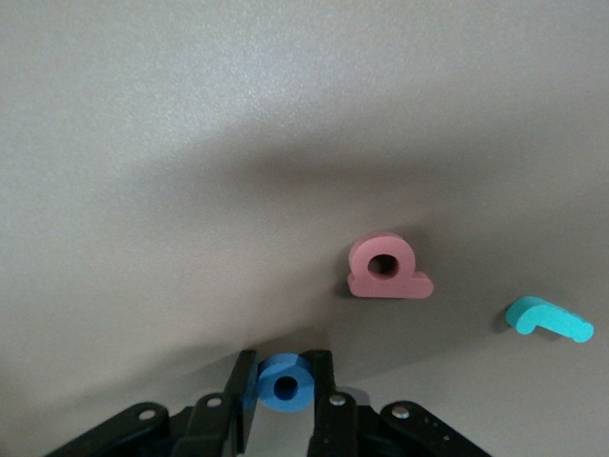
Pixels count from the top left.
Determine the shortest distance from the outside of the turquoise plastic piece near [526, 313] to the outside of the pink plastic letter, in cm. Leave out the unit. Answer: 4
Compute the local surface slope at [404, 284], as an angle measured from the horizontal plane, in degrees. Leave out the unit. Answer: 1
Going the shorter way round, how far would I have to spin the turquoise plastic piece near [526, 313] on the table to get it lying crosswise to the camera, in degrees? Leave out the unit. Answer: 10
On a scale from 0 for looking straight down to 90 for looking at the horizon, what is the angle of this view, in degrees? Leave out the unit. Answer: 15
